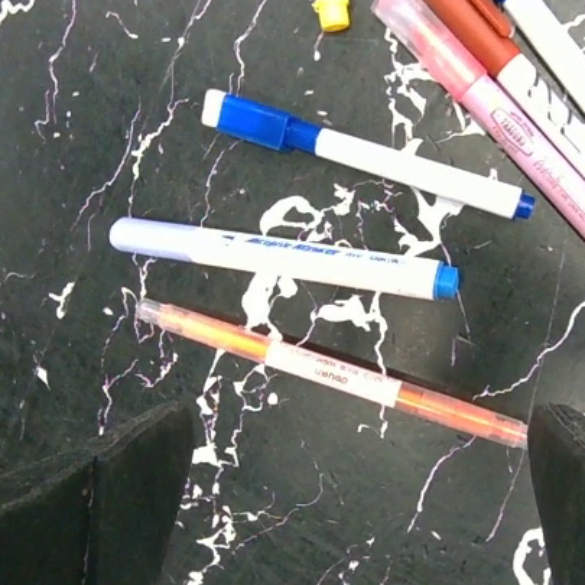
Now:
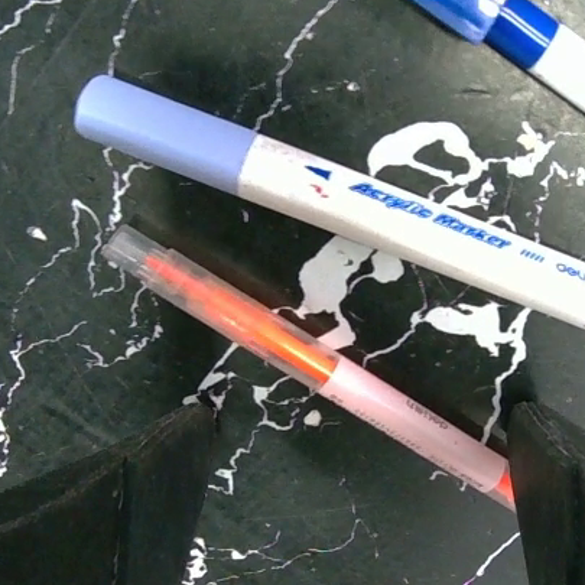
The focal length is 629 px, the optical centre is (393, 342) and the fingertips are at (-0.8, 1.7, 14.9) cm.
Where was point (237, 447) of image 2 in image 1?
[233, 429]
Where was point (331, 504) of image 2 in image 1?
[301, 464]
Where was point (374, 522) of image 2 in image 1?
[332, 474]
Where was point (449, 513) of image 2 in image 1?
[380, 458]
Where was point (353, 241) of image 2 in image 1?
[264, 276]
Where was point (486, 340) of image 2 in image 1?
[359, 321]
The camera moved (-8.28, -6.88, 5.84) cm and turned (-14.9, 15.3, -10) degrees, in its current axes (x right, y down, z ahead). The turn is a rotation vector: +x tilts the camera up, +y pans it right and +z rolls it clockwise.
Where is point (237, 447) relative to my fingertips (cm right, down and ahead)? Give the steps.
In image 1: (233, 429)
Lens distortion: small
With the camera's turn undone = (233, 429) rotated by (14.9, -15.3, 10) degrees = (35, 216)
Parallax in y = 216 - 447 = -231 px
Pixels from centre = 216 - 342 = -126 px
Depth = (focal length · move down - pixels from centre · move ahead) / parallax = (629 · (-6.88) - (-126) · 5.84) / (-231) = (-4327.52 - (-735.84)) / (-231) = -3591.68 / (-231) = 15.5 cm
Right of the camera = (x - centre x) · depth / focal length = (237 - 393) · 15.5 / 629 = -3.8 cm
Down from the camera = (y - centre y) · depth / focal length = (447 - 342) · 15.5 / 629 = 2.6 cm
Offset = (right, down, depth) - fingertips = (-3.8, 2.6, 15.5) - (-0.8, 1.7, 14.9) = (-3.0, 0.9, 0.6) cm
If I closed now, would that point be between the fingertips? maybe
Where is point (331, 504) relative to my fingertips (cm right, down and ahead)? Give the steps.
In image 1: (301, 464)
Lens distortion: small
With the camera's turn undone = (301, 464) rotated by (14.9, -15.3, 10) degrees = (113, 267)
Parallax in y = 267 - 504 = -237 px
Pixels from centre = 267 - 342 = -75 px
Depth = (focal length · move down - pixels from centre · move ahead) / parallax = (629 · (-6.88) - (-75) · 5.84) / (-237) = (-4327.52 - (-438)) / (-237) = -3889.52 / (-237) = 16.4 cm
Right of the camera = (x - centre x) · depth / focal length = (331 - 393) · 16.4 / 629 = -1.6 cm
Down from the camera = (y - centre y) · depth / focal length = (504 - 342) · 16.4 / 629 = 4.2 cm
Offset = (right, down, depth) - fingertips = (-1.6, 4.2, 16.4) - (-0.8, 1.7, 14.9) = (-0.8, 2.5, 1.5) cm
If I closed now, would that point be between the fingertips? no
